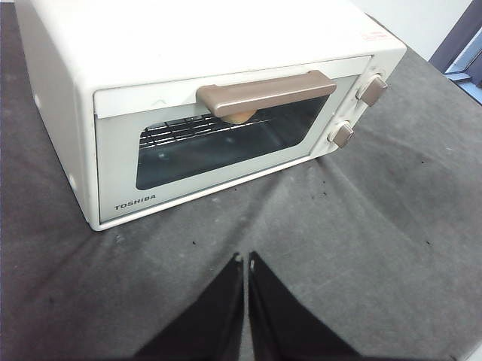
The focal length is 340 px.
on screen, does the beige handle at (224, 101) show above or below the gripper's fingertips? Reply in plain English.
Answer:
In the image, the beige handle at (224, 101) is above the gripper's fingertips.
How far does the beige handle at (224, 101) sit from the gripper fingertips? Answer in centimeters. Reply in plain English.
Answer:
Roughly 15.0 cm.
